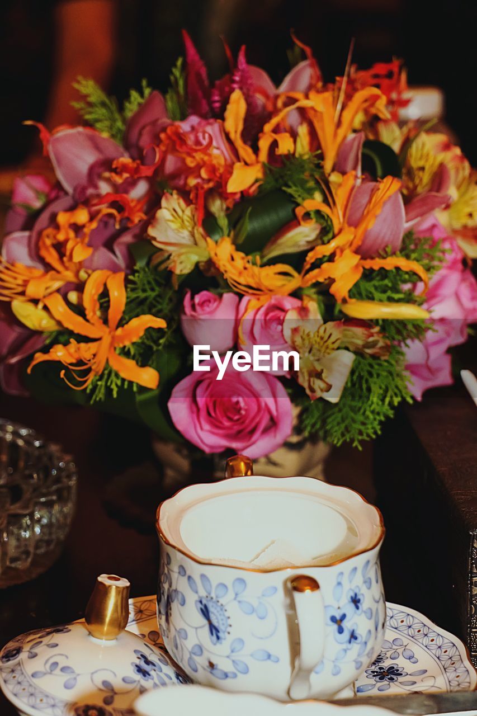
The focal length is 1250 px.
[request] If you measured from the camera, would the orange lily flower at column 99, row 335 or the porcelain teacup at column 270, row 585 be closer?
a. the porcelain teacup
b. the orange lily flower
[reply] a
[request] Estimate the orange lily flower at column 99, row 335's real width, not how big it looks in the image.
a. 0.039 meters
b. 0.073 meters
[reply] b
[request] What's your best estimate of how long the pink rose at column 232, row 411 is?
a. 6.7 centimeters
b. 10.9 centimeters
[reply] a
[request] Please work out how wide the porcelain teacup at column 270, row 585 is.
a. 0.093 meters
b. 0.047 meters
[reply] a
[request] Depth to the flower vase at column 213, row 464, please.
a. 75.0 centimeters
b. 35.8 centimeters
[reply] a
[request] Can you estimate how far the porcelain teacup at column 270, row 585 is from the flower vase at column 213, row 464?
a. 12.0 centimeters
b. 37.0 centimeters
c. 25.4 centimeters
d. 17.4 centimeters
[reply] c
